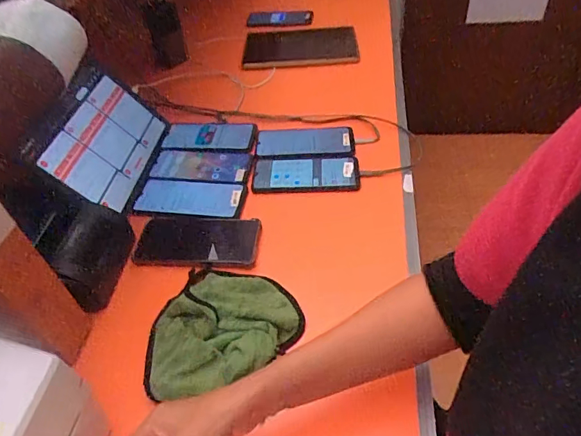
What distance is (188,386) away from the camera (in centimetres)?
45.0

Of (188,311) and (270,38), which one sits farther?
(270,38)

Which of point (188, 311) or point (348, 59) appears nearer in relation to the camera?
point (188, 311)

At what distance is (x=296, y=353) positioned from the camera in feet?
1.272

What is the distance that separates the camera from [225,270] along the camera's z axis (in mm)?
575

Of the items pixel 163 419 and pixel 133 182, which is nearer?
pixel 163 419

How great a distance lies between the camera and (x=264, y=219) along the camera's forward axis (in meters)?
0.651

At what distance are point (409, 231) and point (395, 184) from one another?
0.074m

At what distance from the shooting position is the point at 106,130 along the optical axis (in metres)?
0.684

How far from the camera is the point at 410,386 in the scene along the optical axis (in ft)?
1.628

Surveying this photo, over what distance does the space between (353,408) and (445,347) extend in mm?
142

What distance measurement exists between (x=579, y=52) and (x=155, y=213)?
0.582 meters

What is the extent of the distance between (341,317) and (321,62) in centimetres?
56.2

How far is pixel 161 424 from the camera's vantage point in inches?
14.40

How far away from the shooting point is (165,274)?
0.576m

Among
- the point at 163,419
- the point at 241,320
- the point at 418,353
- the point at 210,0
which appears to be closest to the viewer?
the point at 163,419

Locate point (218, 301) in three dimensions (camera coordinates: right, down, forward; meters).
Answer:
(-0.084, 0.098, 0.516)

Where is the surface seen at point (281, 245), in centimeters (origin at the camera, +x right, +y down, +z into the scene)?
(-1.3, 4.1, 66.0)

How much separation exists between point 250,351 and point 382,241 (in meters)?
0.291

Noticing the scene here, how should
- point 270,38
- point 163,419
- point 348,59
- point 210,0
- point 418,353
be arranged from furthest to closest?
point 270,38 → point 348,59 → point 210,0 → point 418,353 → point 163,419

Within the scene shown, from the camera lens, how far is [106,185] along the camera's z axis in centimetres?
64.3

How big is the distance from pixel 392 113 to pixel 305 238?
72.7 cm

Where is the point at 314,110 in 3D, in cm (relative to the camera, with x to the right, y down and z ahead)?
(6.3, -28.7, 117.7)
